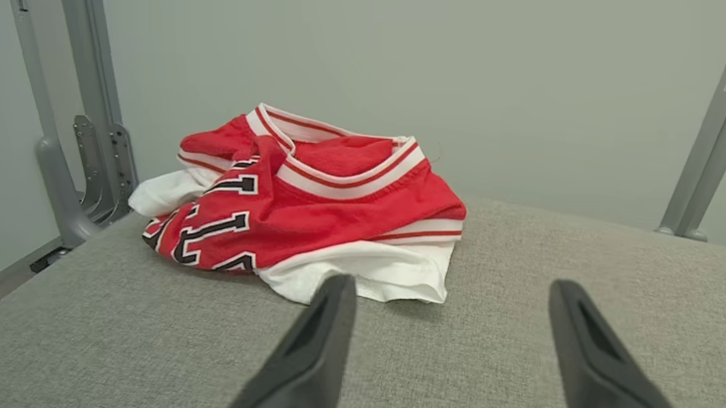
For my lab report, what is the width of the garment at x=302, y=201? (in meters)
Somewhere near 0.215 m.
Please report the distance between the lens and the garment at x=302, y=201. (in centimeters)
Its depth is about 31.3 cm.
